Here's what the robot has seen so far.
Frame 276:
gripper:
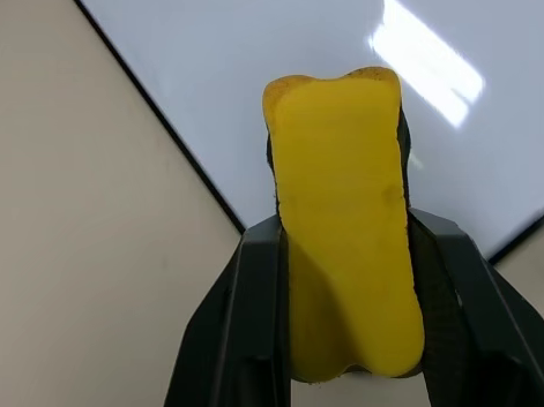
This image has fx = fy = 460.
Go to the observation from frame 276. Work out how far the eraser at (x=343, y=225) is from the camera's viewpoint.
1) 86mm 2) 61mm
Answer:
1
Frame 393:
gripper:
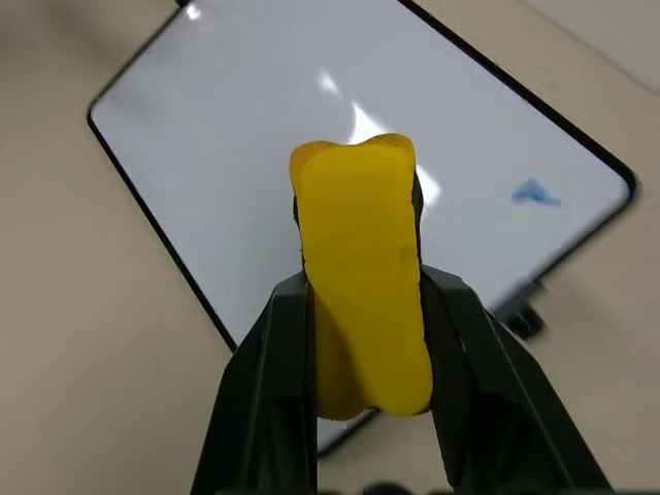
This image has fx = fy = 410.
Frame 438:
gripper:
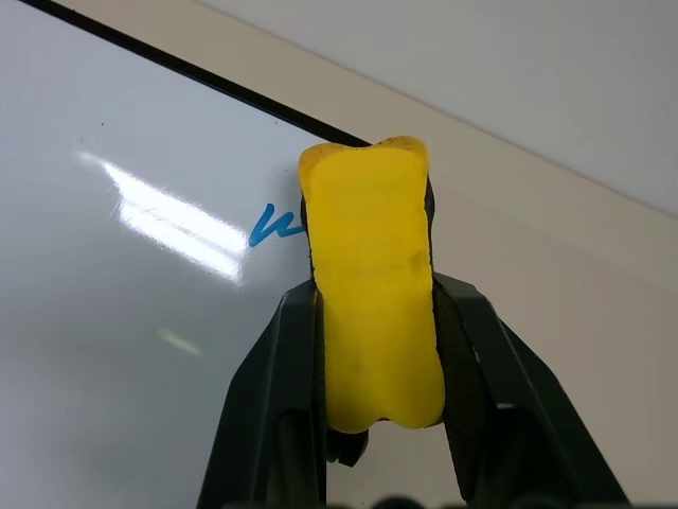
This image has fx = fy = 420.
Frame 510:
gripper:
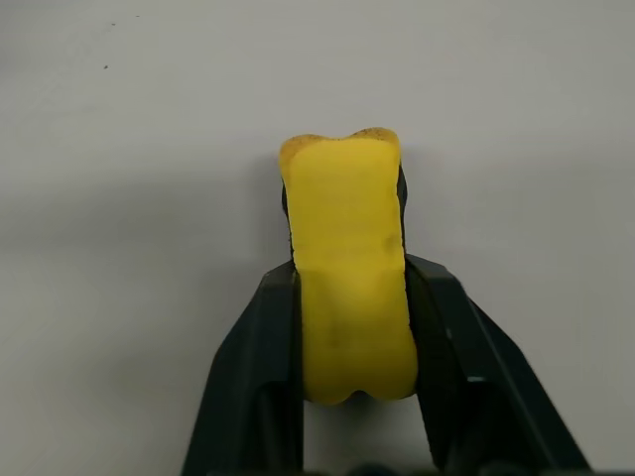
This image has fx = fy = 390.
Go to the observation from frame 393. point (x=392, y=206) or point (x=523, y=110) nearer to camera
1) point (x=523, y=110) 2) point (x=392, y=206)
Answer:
2
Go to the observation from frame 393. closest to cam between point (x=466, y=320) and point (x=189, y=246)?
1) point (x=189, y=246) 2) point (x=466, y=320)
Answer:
2
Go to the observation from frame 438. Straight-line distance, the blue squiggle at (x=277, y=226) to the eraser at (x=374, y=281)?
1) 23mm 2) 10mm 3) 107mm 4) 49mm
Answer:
4
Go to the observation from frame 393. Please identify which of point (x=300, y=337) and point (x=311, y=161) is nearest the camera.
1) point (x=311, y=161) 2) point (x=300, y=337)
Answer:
2
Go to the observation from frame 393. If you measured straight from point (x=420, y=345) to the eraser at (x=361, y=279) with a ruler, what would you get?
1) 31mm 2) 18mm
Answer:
2
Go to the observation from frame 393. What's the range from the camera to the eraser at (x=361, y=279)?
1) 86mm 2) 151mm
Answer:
1
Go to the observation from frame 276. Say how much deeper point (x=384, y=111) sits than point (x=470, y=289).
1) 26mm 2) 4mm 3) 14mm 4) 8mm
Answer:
1
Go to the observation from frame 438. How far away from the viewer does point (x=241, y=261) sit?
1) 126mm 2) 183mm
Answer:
1
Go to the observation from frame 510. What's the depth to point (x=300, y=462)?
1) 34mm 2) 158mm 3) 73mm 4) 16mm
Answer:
3
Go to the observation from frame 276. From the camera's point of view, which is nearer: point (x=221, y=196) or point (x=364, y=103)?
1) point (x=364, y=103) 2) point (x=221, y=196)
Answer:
1
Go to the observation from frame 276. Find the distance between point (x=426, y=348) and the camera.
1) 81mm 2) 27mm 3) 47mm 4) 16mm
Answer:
1
